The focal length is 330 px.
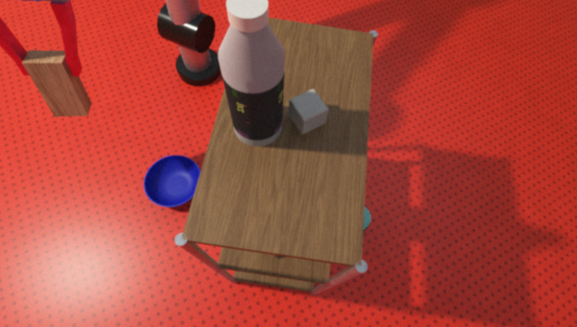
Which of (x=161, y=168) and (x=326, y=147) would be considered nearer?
(x=326, y=147)

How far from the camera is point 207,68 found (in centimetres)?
96.8

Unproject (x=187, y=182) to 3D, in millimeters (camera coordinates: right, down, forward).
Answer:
(-255, 48, 859)

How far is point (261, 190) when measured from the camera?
365 millimetres

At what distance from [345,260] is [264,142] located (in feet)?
0.506

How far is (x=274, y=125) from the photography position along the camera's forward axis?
1.172ft

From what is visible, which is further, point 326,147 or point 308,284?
point 308,284

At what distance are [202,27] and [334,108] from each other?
0.561m

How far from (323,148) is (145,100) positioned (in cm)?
73.9

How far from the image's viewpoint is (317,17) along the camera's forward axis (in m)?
1.116

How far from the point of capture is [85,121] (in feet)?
3.030

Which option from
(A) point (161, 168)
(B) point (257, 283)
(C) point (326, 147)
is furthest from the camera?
(A) point (161, 168)

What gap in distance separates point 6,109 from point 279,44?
0.993 m

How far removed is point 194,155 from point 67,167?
311 millimetres

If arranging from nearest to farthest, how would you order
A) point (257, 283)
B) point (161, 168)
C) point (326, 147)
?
point (326, 147)
point (257, 283)
point (161, 168)

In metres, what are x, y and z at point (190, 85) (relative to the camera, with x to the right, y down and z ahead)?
(-0.284, -0.229, 0.979)

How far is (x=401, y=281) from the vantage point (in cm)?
78.4

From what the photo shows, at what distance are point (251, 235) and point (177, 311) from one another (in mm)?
511

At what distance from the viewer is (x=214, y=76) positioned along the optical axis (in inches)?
38.33

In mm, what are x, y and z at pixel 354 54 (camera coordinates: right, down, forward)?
(90, -148, 447)

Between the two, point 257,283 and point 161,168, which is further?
point 161,168

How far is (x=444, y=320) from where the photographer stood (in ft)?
2.470

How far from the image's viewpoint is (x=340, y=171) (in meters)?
0.377
